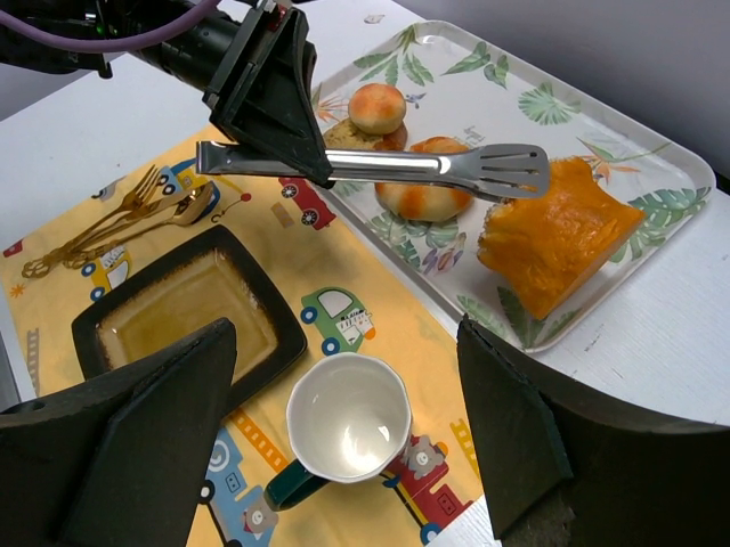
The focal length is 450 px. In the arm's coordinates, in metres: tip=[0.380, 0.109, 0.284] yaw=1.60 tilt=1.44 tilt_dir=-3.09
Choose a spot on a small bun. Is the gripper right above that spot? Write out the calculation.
Small bun: pixel (376, 108)
Spot straight below the gripper: (386, 438)
Error right in the image ≈ -0.008 m
Error up in the image ≈ 0.356 m
Image right, in the arm's axes = (cos(yaw), sin(yaw)) = (cos(1.60), sin(1.60)) = (-0.029, 1.000)
Image up, in the arm's axes = (-sin(yaw), cos(yaw)) = (-1.000, -0.029)
Move = error right * image right + error up * image up = -0.008 * (-0.029, 1.000) + 0.356 * (-1.000, -0.029) = (-0.356, -0.018) m
Target = tip + move = (0.380, 0.109) + (-0.356, -0.018) = (0.024, 0.091) m
Length of the move = sqrt((-0.356)^2 + (-0.018)^2) = 0.356 m
Lined up (within 0.02 m)? 0.356 >= 0.02, so no
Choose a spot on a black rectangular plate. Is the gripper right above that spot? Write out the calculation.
Black rectangular plate: pixel (219, 238)
Spot straight below the gripper: (386, 438)
Error right in the image ≈ -0.186 m
Error up in the image ≈ 0.230 m
Image right, in the arm's axes = (cos(yaw), sin(yaw)) = (cos(1.60), sin(1.60)) = (-0.029, 1.000)
Image up, in the arm's axes = (-sin(yaw), cos(yaw)) = (-1.000, -0.029)
Move = error right * image right + error up * image up = -0.186 * (-0.029, 1.000) + 0.230 * (-1.000, -0.029) = (-0.225, -0.193) m
Target = tip + move = (0.380, 0.109) + (-0.225, -0.193) = (0.155, -0.084) m
Length of the move = sqrt((-0.225)^2 + (-0.193)^2) = 0.296 m
Lined up (within 0.02 m)? 0.296 >= 0.02, so no
